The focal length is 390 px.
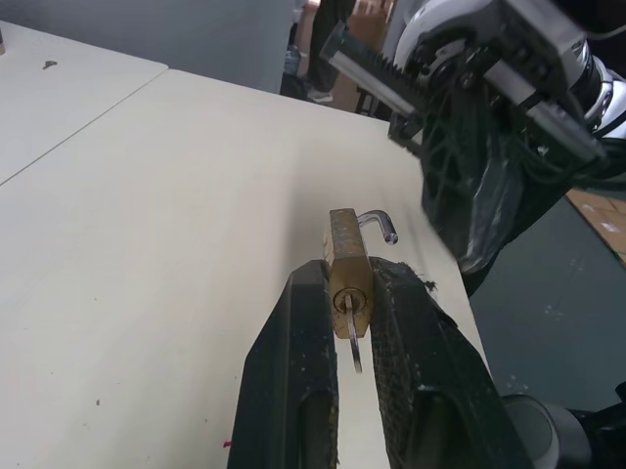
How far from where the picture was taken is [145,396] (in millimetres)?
200

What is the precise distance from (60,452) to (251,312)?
12.2 cm

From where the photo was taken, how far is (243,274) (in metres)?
0.282

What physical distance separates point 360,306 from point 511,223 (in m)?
0.053

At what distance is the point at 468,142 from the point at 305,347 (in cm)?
8.0

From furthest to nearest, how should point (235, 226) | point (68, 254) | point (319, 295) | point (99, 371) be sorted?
point (235, 226)
point (68, 254)
point (99, 371)
point (319, 295)

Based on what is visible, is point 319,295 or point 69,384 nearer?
point 319,295

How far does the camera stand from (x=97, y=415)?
188 millimetres

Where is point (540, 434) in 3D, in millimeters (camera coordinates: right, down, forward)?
(210, 187, 361)

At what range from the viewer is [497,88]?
11.4cm

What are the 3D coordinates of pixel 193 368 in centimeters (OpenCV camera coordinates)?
(-7.0, 7.5, 21.8)

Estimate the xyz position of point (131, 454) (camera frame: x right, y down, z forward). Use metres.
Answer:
(-0.087, 0.103, 0.179)

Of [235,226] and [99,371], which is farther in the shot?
[235,226]

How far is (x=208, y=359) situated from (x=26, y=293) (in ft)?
0.390

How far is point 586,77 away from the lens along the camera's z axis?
247mm

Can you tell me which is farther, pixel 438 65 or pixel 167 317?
pixel 167 317

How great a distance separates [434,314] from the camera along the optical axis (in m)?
0.073

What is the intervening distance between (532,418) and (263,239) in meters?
0.309

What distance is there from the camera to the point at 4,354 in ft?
0.658

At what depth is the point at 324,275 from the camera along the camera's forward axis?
0.295 feet

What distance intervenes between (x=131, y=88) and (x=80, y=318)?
1.269 ft

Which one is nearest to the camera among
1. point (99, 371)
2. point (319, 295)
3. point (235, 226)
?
point (319, 295)

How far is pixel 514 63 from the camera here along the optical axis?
5.23 inches
